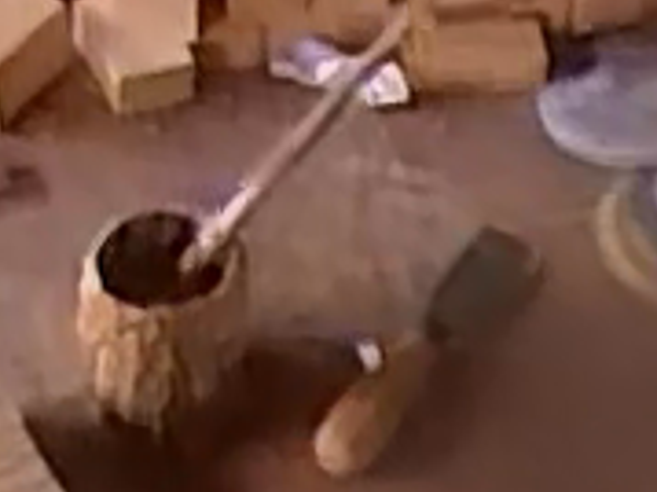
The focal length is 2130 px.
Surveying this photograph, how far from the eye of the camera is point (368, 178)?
1022mm

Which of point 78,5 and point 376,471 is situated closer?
point 376,471

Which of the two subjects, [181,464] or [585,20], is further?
[585,20]

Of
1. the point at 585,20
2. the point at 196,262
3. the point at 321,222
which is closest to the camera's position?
the point at 196,262

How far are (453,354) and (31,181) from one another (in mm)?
224

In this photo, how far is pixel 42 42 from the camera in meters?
1.063

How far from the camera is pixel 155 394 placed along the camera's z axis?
34.98 inches

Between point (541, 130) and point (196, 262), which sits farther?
point (541, 130)

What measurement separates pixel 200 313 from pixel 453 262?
0.505ft

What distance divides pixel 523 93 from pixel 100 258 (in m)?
0.285

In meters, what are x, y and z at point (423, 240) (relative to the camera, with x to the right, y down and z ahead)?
(0.045, -0.003, 1.003)

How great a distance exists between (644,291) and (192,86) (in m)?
0.244

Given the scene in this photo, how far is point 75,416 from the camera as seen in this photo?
0.933 m

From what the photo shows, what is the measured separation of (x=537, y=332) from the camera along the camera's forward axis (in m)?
0.956

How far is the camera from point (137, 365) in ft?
2.886

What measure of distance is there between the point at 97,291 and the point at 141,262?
0.035 meters

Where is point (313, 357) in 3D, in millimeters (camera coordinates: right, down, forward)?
(-7, 50, 959)

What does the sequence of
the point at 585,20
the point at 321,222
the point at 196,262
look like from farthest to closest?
1. the point at 585,20
2. the point at 321,222
3. the point at 196,262

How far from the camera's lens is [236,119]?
3.552 ft

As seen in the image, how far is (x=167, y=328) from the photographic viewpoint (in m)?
0.874

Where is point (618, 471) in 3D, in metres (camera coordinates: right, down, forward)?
(0.124, 0.097, 0.916)

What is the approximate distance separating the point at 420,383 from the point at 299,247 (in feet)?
0.325

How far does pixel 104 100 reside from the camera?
3.516ft
